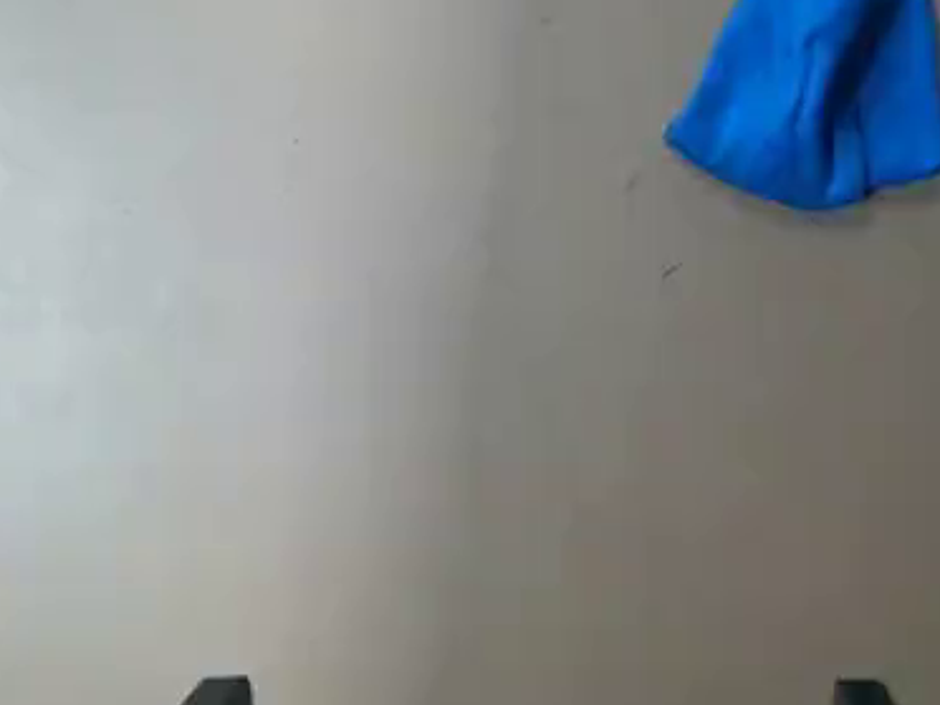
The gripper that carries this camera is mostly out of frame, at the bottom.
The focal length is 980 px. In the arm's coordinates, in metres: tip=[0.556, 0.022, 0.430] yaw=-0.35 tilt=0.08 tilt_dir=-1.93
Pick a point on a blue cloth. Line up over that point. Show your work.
Blue cloth: at (817, 107)
Spot straight below the gripper: (593, 298)
Error right in the image ≈ 0.122 m
Error up in the image ≈ 0.106 m
Image right, in the arm's axes = (cos(yaw), sin(yaw)) = (cos(-0.35), sin(-0.35)) = (0.939, -0.343)
Image up, in the arm's axes = (-sin(yaw), cos(yaw)) = (0.343, 0.939)
Move = error right · image right + error up · image up = 0.122 · (0.939, -0.343) + 0.106 · (0.343, 0.939) = (0.151, 0.058) m
Target = tip + move = (0.556, 0.022) + (0.151, 0.058) = (0.707, 0.080) m
Length of the move = √(0.151² + 0.058²) = 0.162 m
Lined up before the move (within 0.02 m)? 0.162 ≥ 0.02, so no
